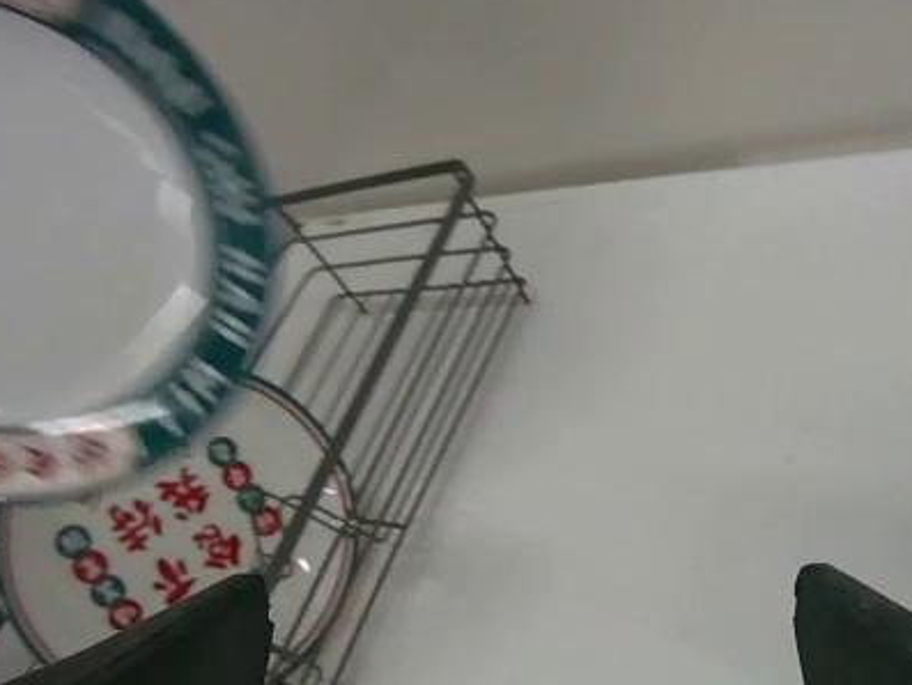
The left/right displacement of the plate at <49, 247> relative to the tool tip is 0.167 m to the left.
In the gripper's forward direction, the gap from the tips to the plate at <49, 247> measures 0.172 m.
